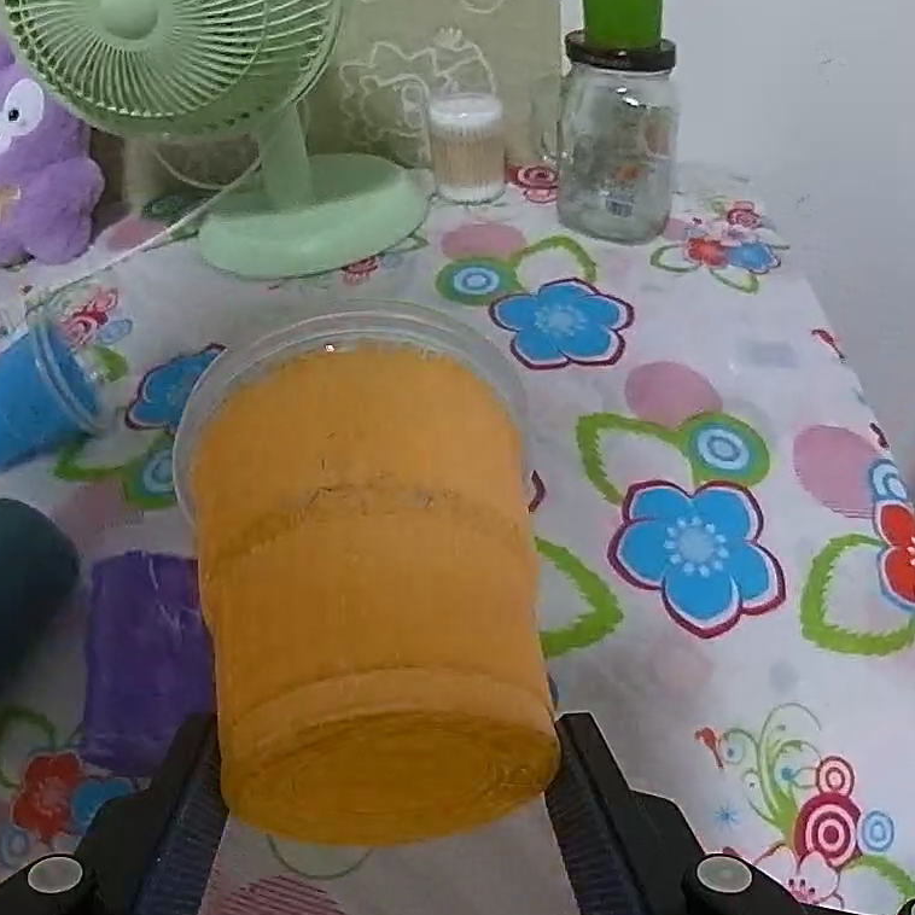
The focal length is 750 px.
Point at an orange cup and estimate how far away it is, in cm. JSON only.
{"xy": [372, 587], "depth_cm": 10.0}
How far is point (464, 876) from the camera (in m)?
0.24
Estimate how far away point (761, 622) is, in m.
0.28
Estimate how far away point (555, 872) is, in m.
0.23
